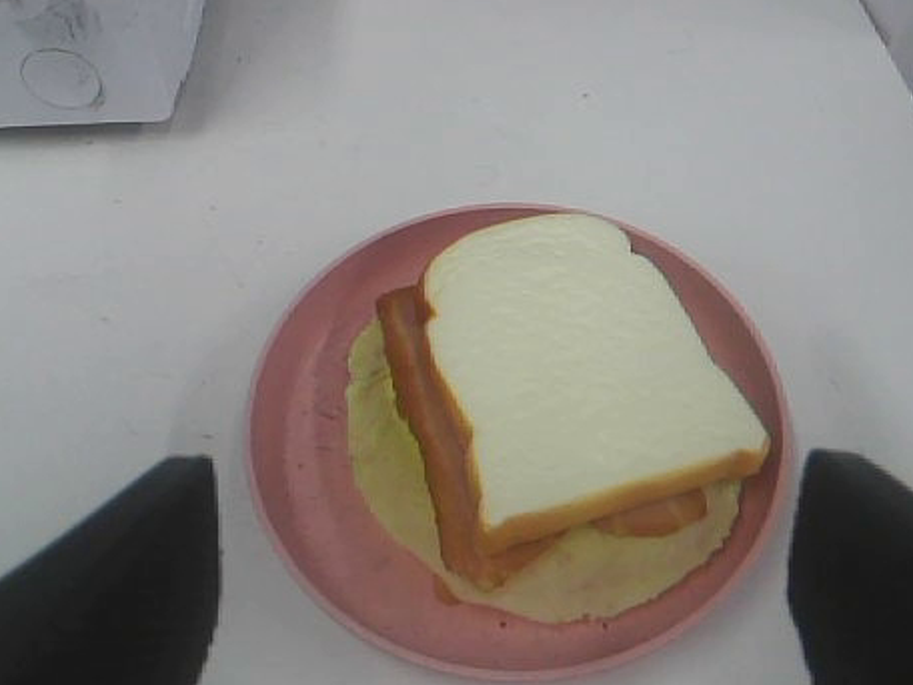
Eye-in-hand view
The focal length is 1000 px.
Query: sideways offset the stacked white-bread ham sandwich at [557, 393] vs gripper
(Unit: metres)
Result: Right by 0.023 m.
